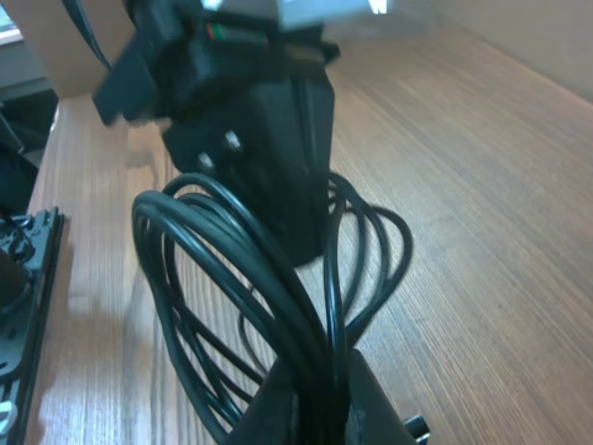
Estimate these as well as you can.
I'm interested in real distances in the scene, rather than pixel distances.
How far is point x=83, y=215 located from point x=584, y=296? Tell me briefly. Approximately 58.9 centimetres.
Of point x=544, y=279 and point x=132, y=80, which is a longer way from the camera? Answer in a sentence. That would be point x=544, y=279.
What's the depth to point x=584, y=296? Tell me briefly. Roughly 34.1 centimetres.
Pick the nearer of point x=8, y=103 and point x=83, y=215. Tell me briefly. Point x=83, y=215, I think.
